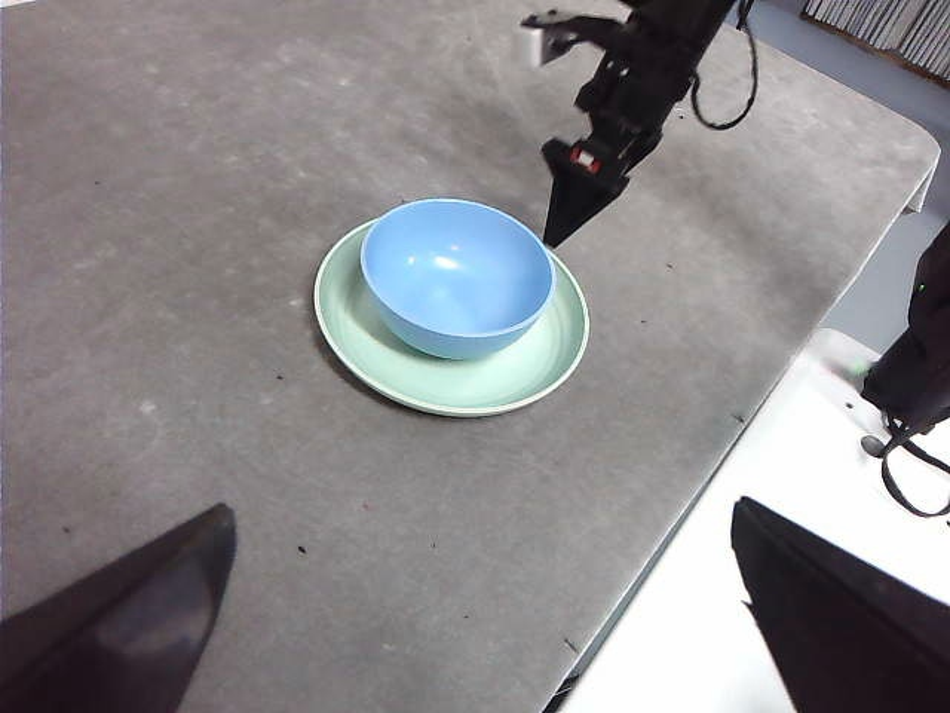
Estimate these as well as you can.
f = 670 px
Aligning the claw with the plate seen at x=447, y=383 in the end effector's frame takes 2.8 cm left and 10.9 cm down.
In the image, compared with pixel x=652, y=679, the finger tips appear higher.
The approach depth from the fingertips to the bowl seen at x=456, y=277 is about 41.0 cm.
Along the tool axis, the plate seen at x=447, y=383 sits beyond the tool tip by 32.3 cm.
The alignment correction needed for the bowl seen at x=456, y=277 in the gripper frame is 2.4 cm left and 5.4 cm down.
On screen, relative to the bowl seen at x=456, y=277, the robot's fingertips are lower.
